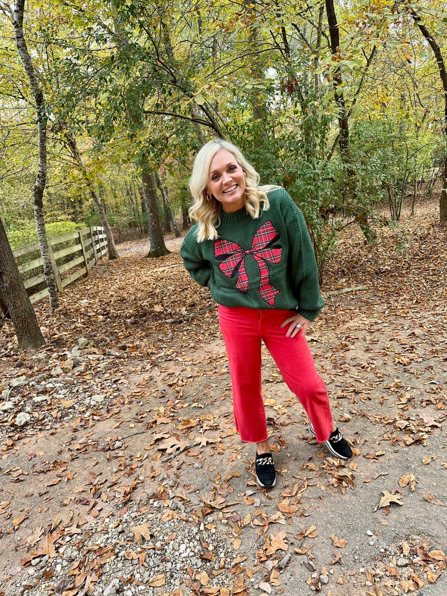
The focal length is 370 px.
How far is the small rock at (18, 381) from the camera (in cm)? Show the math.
Opposite edges: (9, 384), (28, 378)
Real size ≈ 22.3 cm
Apparent size = √((28 − 9)² + (384 − 378)²) = 20 px
Depth = focal length × real size ÷ apparent size = 370 × 22.3 ÷ 20 = 412.6 cm
